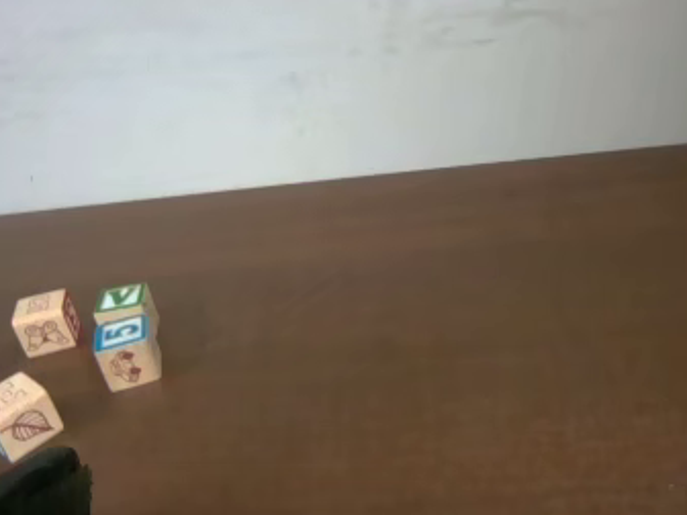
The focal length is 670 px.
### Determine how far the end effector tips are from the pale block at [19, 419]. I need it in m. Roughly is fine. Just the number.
0.32

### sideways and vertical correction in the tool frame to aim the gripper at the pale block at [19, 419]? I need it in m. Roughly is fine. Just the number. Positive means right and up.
[-0.20, -0.16]

